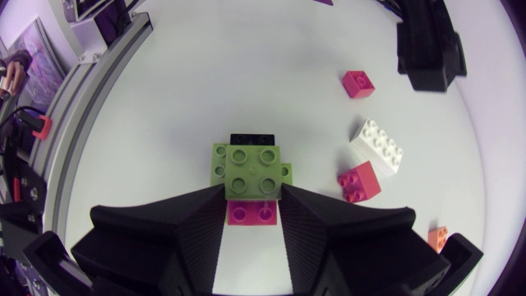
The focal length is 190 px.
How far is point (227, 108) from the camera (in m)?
0.19
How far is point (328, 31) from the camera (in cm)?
27.8
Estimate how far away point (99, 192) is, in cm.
13.5
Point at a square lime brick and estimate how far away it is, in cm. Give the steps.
Pixel: (252, 164)
Endpoints: (225, 173), (280, 173)
Apparent span = 280 - 225 = 55 px
Actual span ≈ 3.0 cm
Depth = focal length · actual span / apparent span = 190 · 3.0 / 55 = 10.4 cm
